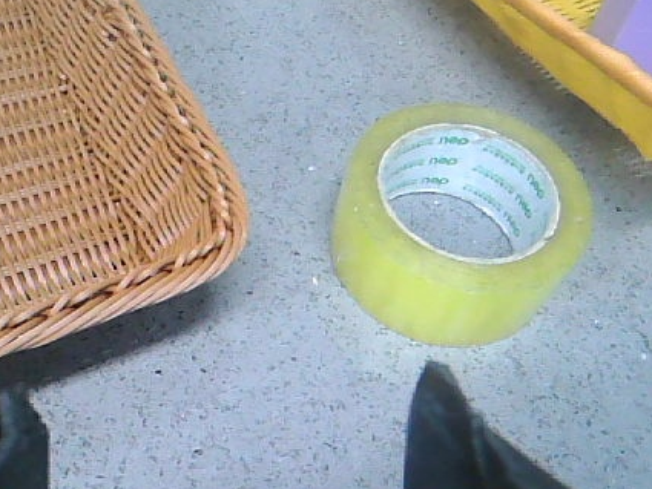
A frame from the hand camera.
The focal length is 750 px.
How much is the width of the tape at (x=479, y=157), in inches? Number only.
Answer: 4.0
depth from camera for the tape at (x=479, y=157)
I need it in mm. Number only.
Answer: 373
